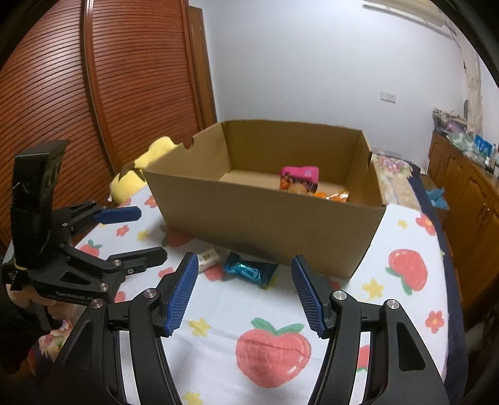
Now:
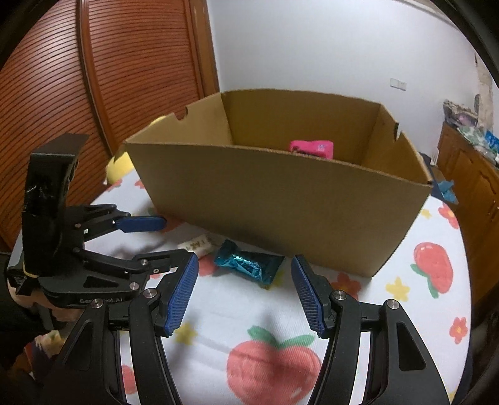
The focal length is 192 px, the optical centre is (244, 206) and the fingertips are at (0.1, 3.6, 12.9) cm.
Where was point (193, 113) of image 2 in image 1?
[198, 142]
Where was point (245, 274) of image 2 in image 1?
[247, 278]
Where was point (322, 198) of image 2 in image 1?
[303, 220]
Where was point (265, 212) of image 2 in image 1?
[262, 230]
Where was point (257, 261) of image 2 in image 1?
[257, 267]
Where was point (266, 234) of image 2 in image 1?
[262, 247]
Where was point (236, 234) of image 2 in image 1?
[238, 246]
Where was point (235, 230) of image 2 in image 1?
[237, 244]
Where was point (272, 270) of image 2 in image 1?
[268, 275]
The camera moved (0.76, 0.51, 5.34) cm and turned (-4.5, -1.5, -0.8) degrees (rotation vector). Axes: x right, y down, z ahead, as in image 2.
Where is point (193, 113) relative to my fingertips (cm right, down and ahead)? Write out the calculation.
In image 1: (198, 142)
Lens distortion: too large to triangulate
Depth: about 28.7 cm
Right of the camera: about -8.6 cm
Down from the camera: about -15.5 cm
Offset = (right, down, depth) - fingertips = (-8.6, -15.5, 28.7) - (0.1, 3.6, 12.9) = (-8.7, -19.1, 15.8) cm
If I closed now, would that point be between the fingertips? no
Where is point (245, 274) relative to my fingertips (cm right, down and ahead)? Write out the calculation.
In image 1: (247, 278)
Lens distortion: too large to triangulate
Depth: about 18.7 cm
Right of the camera: about 0.1 cm
Down from the camera: about 7.0 cm
Offset = (right, down, depth) - fingertips = (0.1, 7.0, 18.7) - (0.1, 3.6, 12.9) = (0.0, 3.4, 5.8) cm
If I closed now, would that point be between the fingertips? no
